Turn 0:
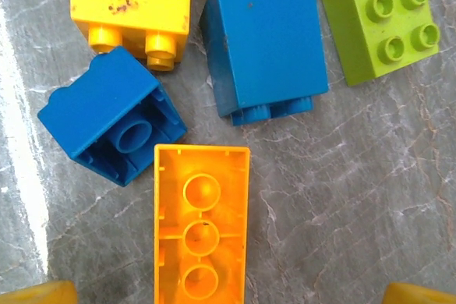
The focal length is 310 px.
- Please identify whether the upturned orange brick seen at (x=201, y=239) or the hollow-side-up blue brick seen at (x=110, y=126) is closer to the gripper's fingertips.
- the upturned orange brick
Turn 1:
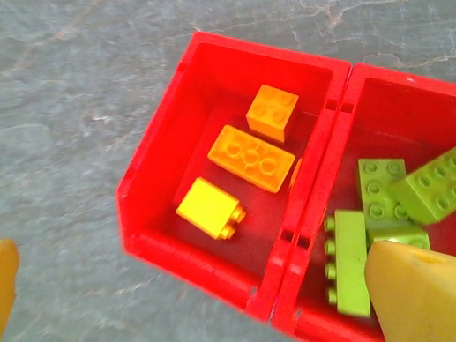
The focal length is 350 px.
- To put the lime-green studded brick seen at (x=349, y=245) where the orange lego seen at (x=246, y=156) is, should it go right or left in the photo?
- left
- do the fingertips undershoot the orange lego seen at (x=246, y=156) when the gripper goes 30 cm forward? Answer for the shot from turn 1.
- no
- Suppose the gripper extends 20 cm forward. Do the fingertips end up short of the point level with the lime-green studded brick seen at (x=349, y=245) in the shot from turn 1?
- no
